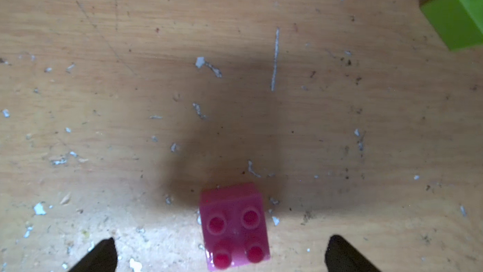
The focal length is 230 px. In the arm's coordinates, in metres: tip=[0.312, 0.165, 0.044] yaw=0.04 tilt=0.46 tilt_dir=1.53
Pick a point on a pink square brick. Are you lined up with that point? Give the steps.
Pink square brick: pixel (234, 228)
Where the gripper would land: (214, 235)
Offset right in the picture ≈ 0.010 m
Offset up in the picture ≈ 0.002 m
Picture right, in the arm's axes = (cos(yaw), sin(yaw)) = (cos(0.04), sin(0.04)) = (0.999, 0.040)
Picture up, in the arm's axes = (-sin(yaw), cos(yaw)) = (-0.040, 0.999)
Move = offset right · picture right + offset up · picture up = 0.010 · (0.999, 0.040) + 0.002 · (-0.040, 0.999) = (0.010, 0.002) m
Goal = tip + move = (0.312, 0.165) + (0.010, 0.002) = (0.322, 0.167) m
Length of the move = √(0.010² + 0.002²) = 0.010 m
Lined up (within 0.02 m)? 0.010 < 0.02, so yes
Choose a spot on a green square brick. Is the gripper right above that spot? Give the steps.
Green square brick: pixel (481, 3)
Where the gripper would land: (214, 235)
Offset right in the picture ≈ 0.131 m
Offset up in the picture ≈ 0.105 m
Picture right, in the arm's axes = (cos(yaw), sin(yaw)) = (cos(0.04), sin(0.04)) = (0.999, 0.040)
Picture up, in the arm's axes = (-sin(yaw), cos(yaw)) = (-0.040, 0.999)
Move = offset right · picture right + offset up · picture up = 0.131 · (0.999, 0.040) + 0.105 · (-0.040, 0.999) = (0.127, 0.110) m
Goal = tip + move = (0.312, 0.165) + (0.127, 0.110) = (0.439, 0.275) m
Length of the move = √(0.127² + 0.110²) = 0.168 m
Lined up (within 0.02 m)? 0.168 ≥ 0.02, so no
